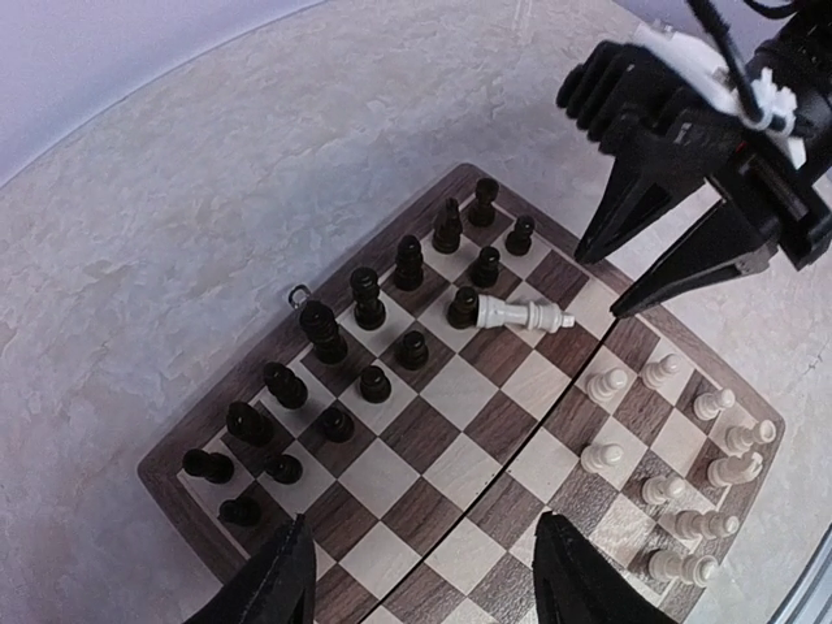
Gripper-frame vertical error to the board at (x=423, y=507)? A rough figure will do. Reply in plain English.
It's 9 centimeters down.

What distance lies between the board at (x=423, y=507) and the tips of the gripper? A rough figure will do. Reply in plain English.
The board at (x=423, y=507) is 13 centimeters away.

